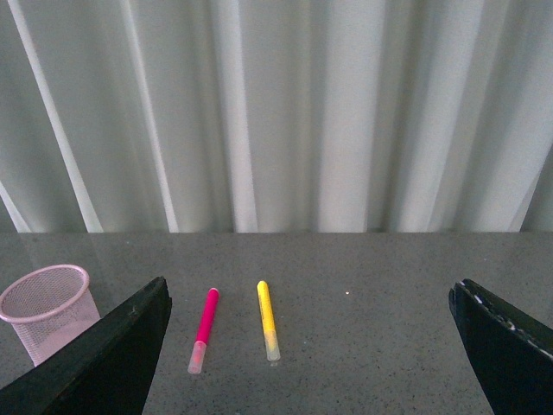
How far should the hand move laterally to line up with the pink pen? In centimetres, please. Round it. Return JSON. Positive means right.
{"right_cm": -10}
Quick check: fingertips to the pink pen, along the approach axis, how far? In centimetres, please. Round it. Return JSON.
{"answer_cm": 22}
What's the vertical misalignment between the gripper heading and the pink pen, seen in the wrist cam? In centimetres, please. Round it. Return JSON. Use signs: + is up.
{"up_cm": -28}
